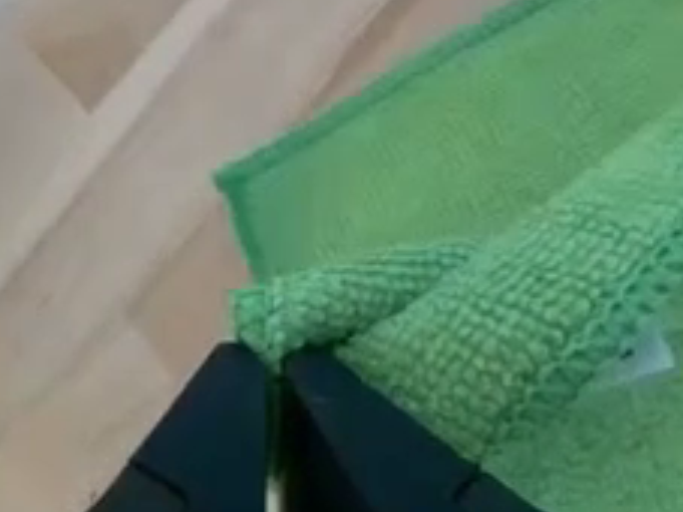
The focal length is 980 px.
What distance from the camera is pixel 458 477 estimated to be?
7.5 centimetres

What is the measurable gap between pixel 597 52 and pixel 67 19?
0.14 metres

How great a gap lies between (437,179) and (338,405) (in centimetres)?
13.0

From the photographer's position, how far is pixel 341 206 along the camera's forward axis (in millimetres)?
219

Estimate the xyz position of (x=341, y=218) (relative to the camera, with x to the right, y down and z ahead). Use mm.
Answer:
(-1, -8, 218)

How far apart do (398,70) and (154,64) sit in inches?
2.51

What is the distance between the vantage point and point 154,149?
0.779 ft

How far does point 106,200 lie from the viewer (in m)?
0.24

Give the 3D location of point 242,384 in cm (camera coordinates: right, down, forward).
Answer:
(-1.0, 1.2, 9.2)

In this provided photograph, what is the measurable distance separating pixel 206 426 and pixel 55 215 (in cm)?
17.5

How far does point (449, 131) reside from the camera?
21.4cm

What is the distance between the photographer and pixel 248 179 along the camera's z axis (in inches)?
8.96

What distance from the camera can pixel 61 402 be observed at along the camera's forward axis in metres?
0.23

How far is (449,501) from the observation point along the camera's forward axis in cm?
7.1

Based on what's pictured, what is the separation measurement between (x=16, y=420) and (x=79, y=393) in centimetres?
2.0

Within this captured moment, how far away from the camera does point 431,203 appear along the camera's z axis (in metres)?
0.21

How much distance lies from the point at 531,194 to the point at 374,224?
3.3cm

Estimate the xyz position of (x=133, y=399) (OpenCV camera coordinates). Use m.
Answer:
(-0.049, 0.034, 0.227)
